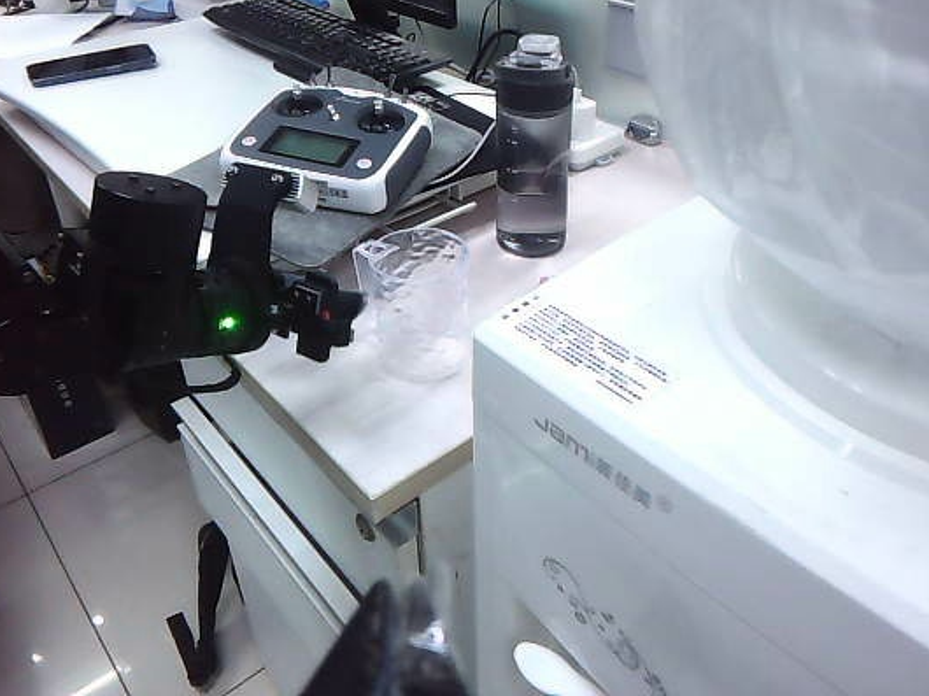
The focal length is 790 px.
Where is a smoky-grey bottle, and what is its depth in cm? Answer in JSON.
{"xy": [535, 81], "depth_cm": 68.9}
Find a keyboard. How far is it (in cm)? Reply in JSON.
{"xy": [305, 37], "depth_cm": 111.1}
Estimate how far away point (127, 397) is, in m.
1.82
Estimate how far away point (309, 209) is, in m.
0.55
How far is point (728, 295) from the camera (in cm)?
35.3
